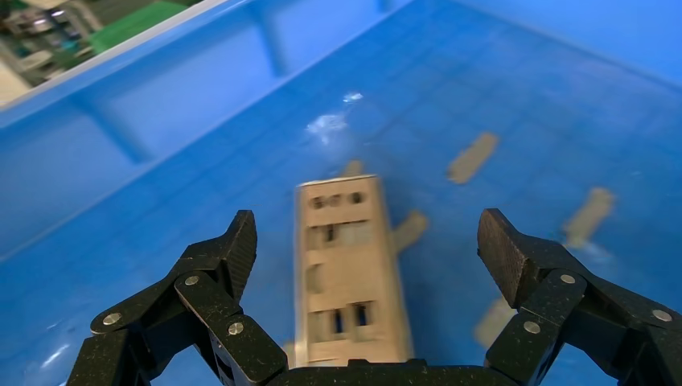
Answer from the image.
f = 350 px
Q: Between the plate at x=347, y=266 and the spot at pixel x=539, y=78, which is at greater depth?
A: the spot at pixel x=539, y=78
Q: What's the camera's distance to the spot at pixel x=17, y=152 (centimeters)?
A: 18.7 centimeters
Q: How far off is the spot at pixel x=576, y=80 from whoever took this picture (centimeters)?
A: 25.2 centimeters
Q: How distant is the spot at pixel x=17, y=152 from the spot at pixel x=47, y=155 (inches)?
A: 0.5 inches
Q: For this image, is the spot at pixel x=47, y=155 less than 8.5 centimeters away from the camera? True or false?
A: false
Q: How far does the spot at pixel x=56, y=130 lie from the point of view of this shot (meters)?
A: 0.193 meters
